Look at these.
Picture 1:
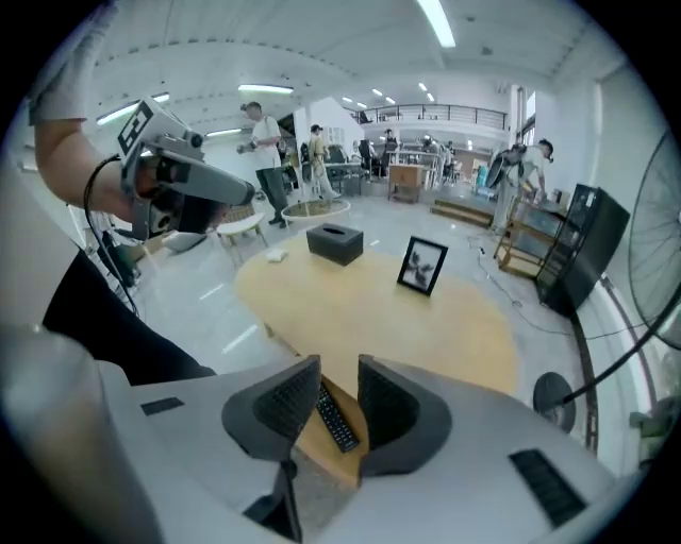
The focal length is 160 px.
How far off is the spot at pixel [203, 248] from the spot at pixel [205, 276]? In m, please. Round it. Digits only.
1.0
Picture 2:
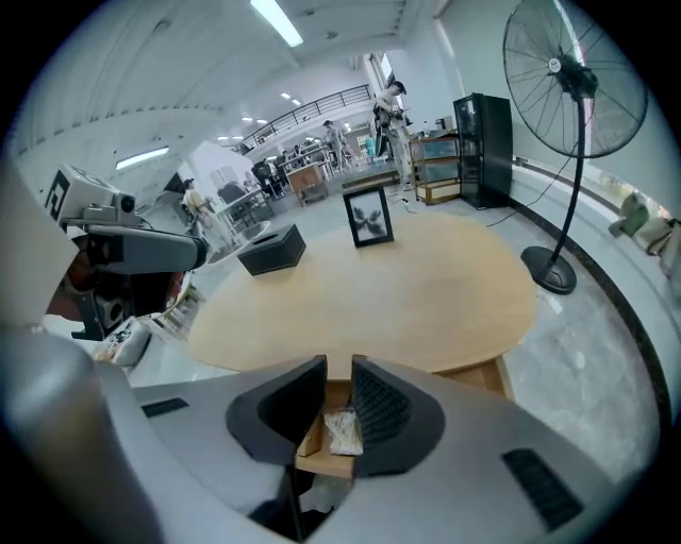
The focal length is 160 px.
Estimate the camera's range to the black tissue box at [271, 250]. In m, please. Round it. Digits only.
0.5
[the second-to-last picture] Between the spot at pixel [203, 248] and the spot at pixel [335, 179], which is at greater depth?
spot at pixel [335, 179]
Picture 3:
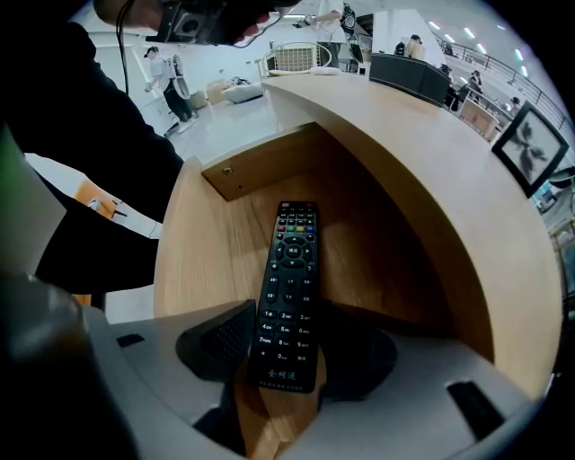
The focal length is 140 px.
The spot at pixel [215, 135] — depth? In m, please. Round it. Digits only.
1.2
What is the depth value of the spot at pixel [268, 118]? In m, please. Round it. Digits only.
1.2
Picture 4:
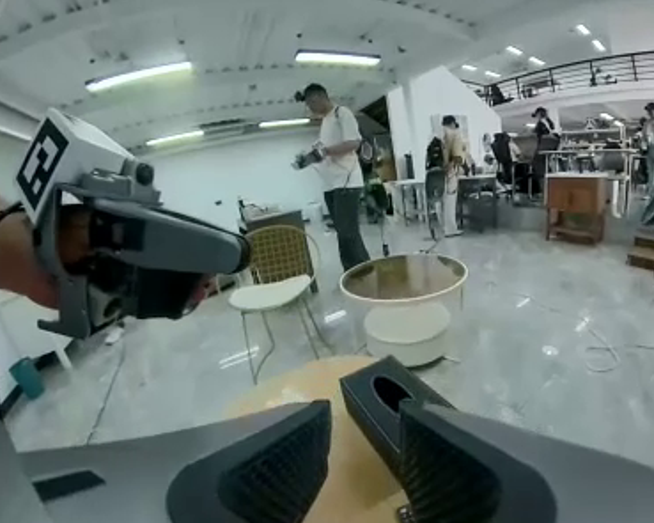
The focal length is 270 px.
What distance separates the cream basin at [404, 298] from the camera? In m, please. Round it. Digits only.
1.0
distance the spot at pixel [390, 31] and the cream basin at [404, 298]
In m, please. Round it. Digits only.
3.7
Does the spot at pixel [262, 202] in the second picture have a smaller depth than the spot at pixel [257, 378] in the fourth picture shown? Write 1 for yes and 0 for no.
0
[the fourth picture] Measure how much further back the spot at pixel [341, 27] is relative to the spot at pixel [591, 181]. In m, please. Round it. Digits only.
0.9
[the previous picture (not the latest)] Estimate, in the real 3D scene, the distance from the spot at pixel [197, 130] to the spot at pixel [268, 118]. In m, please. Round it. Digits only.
1.2
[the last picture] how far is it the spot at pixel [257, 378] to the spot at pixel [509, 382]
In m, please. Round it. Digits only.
1.3
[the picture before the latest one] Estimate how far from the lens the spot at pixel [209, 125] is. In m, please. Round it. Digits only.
1.5
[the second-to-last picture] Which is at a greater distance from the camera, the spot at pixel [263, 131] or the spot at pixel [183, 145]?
spot at pixel [183, 145]
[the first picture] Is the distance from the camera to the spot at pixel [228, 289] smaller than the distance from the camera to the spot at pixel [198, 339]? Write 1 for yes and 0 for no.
0
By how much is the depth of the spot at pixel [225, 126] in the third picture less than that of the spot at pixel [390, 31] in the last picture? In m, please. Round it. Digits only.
1.5
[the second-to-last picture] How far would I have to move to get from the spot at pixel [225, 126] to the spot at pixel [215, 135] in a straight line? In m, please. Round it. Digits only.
0.2
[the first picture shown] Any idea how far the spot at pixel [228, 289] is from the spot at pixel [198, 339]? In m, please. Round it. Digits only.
0.5
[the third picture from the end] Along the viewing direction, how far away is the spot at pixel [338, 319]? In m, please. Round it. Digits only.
0.3
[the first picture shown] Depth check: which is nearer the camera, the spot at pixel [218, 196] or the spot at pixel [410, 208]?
spot at pixel [218, 196]
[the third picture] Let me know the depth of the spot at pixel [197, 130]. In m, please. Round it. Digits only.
1.5
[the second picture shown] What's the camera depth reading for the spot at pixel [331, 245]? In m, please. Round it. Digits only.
0.5
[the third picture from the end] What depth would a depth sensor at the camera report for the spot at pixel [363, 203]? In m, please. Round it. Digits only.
0.4
